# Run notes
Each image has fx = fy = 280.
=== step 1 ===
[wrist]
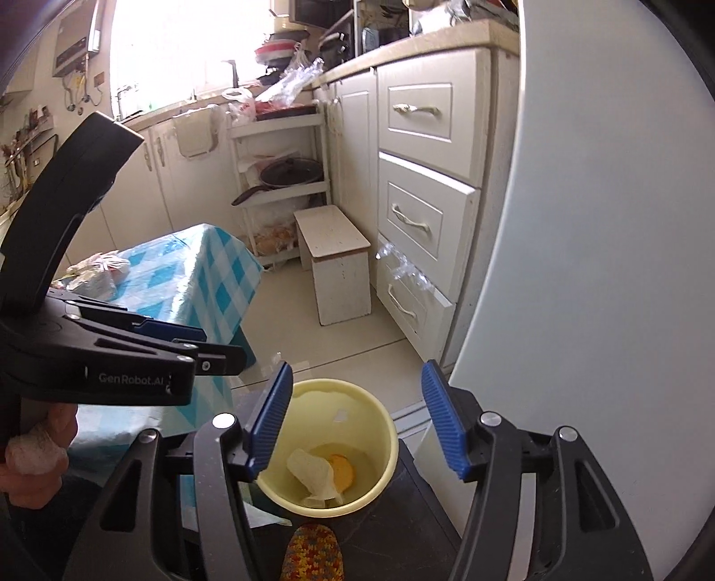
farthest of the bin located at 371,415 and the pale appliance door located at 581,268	bin
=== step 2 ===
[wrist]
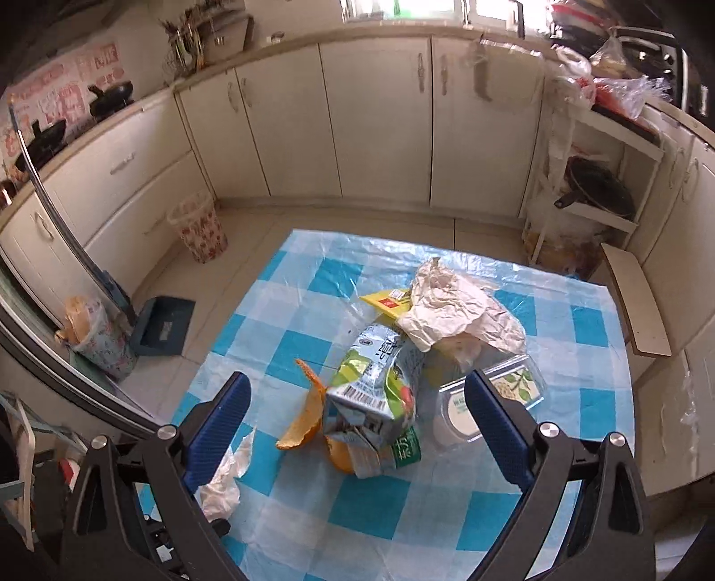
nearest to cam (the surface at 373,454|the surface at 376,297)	surface at 373,454
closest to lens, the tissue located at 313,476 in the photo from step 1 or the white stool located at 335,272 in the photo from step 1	tissue
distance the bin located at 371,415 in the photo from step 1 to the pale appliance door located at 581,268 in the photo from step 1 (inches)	15
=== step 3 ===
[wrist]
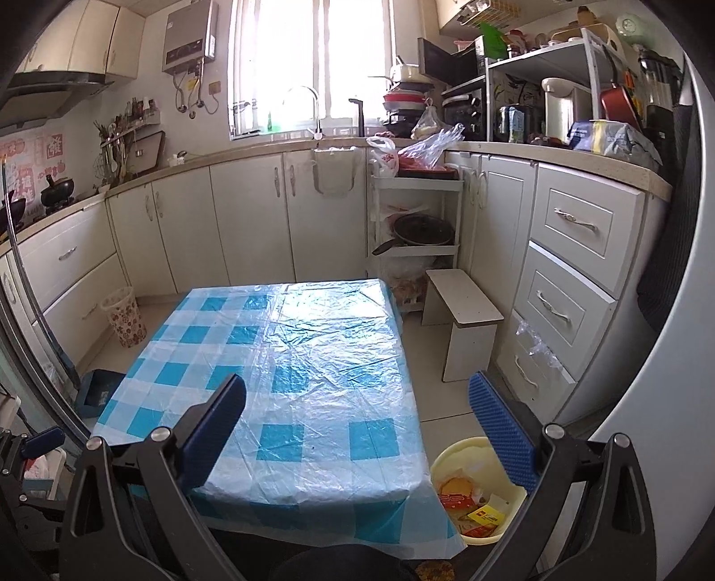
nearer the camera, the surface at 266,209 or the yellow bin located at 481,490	yellow bin located at 481,490
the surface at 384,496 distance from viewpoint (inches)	9
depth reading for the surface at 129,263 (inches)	48
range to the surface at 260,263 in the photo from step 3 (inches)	52
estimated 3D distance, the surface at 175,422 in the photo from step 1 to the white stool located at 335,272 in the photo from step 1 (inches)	25
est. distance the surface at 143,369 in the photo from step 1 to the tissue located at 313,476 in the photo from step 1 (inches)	19
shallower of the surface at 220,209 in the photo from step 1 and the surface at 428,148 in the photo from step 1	surface at 428,148 in the photo from step 1
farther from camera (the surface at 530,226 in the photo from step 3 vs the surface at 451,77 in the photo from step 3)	surface at 451,77 in the photo from step 3
